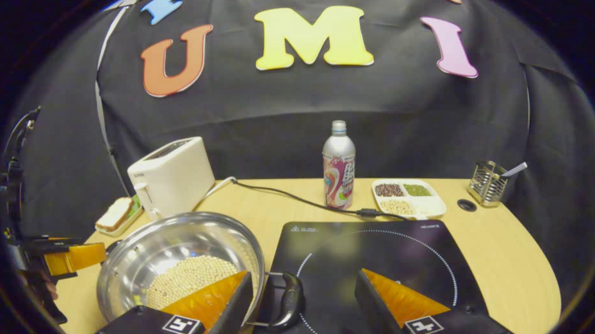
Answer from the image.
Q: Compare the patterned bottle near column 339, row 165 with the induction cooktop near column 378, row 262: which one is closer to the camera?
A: the induction cooktop
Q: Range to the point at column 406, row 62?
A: 0.493 m
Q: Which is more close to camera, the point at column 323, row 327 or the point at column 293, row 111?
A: the point at column 323, row 327
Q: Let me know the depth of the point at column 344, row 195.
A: 0.408 m
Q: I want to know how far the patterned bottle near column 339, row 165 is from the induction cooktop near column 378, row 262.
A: 0.216 m
